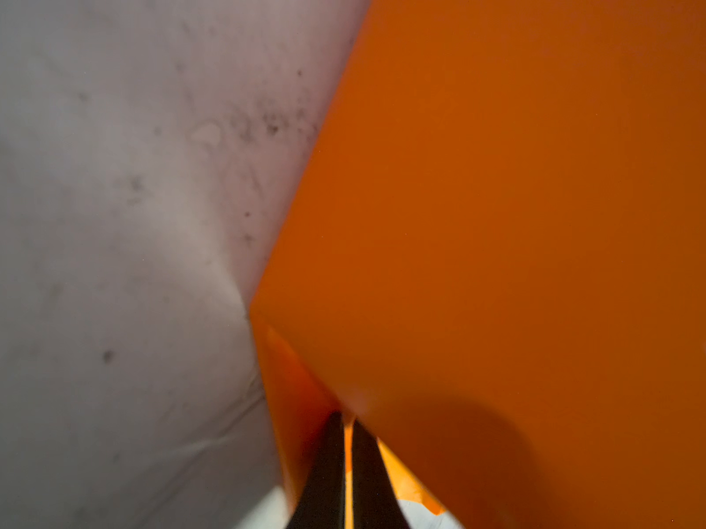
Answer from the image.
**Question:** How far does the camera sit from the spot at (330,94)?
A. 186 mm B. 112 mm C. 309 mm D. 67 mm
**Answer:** D

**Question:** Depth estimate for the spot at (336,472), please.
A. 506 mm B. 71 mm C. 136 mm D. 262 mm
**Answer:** B

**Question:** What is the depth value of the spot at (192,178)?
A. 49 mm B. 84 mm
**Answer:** A

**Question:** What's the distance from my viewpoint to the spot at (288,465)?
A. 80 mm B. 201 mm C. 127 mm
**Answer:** A

